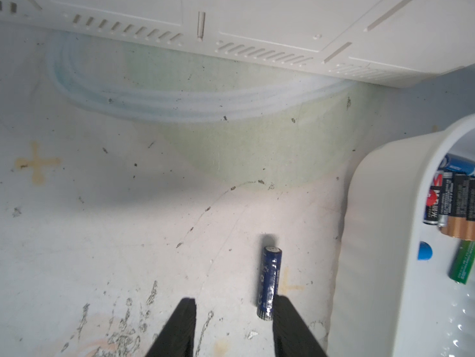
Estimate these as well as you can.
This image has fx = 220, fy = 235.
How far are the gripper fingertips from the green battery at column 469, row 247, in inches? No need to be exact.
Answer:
9 inches
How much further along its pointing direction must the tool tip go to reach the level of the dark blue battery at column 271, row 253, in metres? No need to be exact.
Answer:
0.05 metres
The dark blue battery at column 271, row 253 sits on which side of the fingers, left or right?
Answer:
right
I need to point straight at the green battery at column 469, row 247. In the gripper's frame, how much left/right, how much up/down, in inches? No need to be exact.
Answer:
right: 8 inches, down: 2 inches
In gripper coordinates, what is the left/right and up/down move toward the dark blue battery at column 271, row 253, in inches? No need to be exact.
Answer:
right: 1 inch, then down: 1 inch
